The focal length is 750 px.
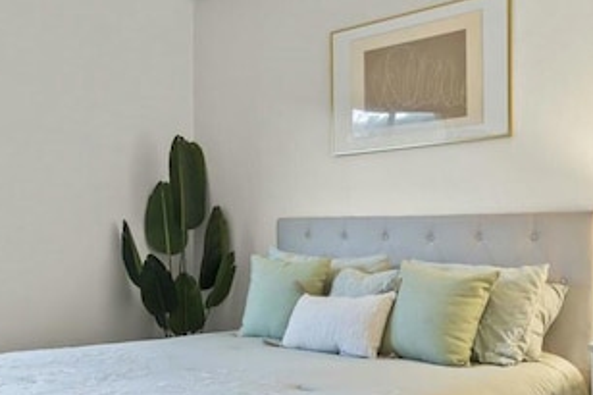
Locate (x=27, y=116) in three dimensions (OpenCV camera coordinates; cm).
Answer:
(-142, -43, 389)

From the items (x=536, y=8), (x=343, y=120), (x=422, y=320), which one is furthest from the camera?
(x=343, y=120)

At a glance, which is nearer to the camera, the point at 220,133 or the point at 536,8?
the point at 536,8

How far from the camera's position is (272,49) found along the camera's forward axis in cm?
438

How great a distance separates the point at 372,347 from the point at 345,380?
0.52 m

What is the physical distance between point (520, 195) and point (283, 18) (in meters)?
1.72

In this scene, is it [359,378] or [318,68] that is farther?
[318,68]

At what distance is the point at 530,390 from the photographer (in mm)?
2638

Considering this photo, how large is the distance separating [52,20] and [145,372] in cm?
237

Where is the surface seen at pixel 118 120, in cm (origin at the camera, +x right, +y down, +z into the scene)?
(-105, -45, 436)

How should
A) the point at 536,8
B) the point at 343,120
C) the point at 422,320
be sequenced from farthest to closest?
the point at 343,120
the point at 536,8
the point at 422,320

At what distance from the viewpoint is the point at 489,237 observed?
11.0 feet

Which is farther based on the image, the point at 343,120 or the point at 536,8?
the point at 343,120

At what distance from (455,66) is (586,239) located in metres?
1.01

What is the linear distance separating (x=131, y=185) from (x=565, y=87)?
2.41m

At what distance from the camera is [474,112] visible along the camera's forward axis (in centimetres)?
355

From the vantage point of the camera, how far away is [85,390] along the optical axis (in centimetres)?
209

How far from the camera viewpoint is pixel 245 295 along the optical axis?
174 inches

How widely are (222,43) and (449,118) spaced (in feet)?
5.43

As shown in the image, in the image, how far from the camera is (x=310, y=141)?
4.17 metres

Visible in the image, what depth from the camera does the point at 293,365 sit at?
266 cm

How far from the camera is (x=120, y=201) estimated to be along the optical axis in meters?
4.35

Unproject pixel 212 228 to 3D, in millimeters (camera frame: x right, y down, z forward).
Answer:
(-506, 187, 4459)
